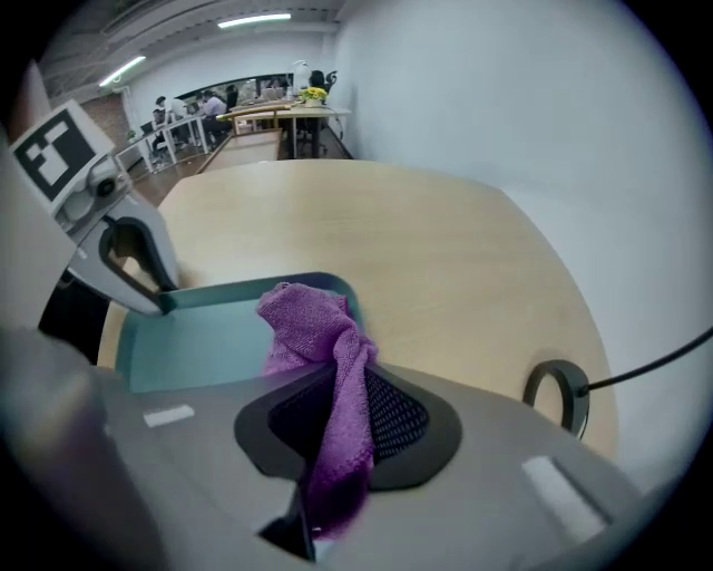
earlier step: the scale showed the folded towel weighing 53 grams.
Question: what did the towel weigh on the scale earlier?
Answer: 53 grams

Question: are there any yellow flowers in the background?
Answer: yes, there are some yellow flowers on a table in the back.

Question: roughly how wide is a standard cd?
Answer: about 12 cm across

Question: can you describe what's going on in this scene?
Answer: a gripper is over a light wooden table, with a purple cloth at its jaws and a teal tray beneath. another gripper with a black and white marker is on the left, and a white wall runs along the right. further back, people are gathered around tables in an open room.

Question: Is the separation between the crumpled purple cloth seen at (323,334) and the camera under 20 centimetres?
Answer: yep

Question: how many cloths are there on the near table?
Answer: just one

